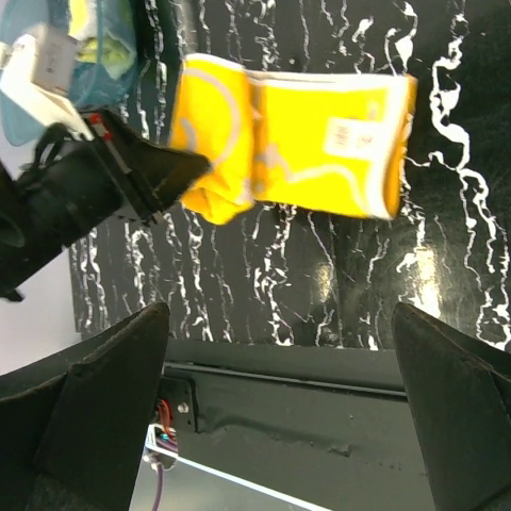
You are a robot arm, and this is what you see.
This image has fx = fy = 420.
Side to side, the width of the small white label at (349, 138) is about 3.1 centimeters.
Measured from the camera, the yellow towel at (316, 141) is 36.5 centimeters away.
The true length of the small white label at (349, 138), not its pixel size, is 4.9 centimeters.
